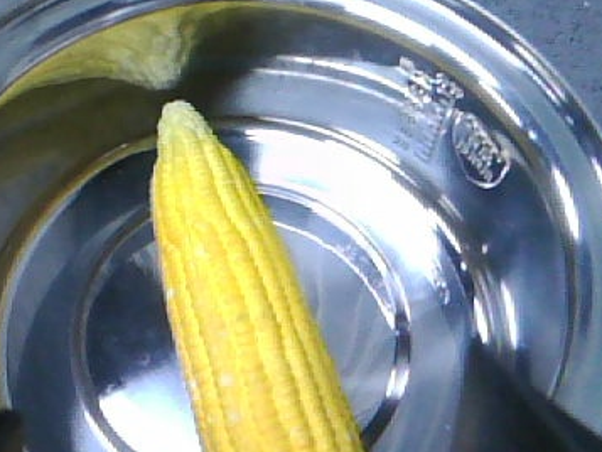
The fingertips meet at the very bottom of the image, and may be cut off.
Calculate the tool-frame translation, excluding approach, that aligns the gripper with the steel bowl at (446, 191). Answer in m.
0.082 right and 0.035 down
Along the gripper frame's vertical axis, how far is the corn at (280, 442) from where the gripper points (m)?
0.086 down
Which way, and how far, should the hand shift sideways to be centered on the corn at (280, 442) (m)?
0.016 right
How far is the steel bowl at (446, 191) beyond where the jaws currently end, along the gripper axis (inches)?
7.9
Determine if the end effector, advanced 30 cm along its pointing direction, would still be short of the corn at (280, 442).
No.
